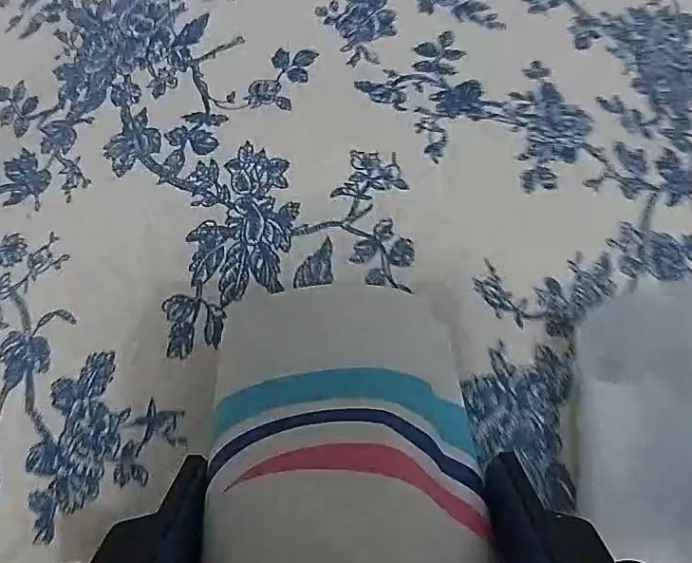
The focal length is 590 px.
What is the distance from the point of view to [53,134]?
18.9 centimetres

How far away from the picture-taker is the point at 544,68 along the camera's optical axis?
21.1 centimetres

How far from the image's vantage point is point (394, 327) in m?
0.113

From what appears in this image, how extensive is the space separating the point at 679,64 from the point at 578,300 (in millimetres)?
143

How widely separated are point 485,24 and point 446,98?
50mm

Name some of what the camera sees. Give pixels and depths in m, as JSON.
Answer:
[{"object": "plastic cup", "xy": [678, 433], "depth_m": 0.106}, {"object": "white striped paper cup", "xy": [346, 528], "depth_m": 0.087}, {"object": "floral tabletop", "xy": [355, 53], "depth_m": 0.208}]

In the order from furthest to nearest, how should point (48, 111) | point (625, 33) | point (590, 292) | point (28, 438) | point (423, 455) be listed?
point (625, 33), point (48, 111), point (590, 292), point (28, 438), point (423, 455)

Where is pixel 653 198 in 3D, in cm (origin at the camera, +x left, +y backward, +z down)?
(-11.1, -18.9, -3.1)

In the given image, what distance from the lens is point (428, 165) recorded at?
0.616ft

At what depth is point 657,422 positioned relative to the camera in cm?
11.1

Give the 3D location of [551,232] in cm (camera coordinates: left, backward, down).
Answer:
(-6.7, -18.1, -1.7)

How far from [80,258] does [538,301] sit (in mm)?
142

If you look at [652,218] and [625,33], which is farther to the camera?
[625,33]

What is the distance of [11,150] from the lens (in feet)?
0.607

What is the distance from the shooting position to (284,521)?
89mm

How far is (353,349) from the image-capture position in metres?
0.108

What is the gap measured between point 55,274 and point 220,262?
2.11 inches

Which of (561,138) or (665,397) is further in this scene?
(561,138)
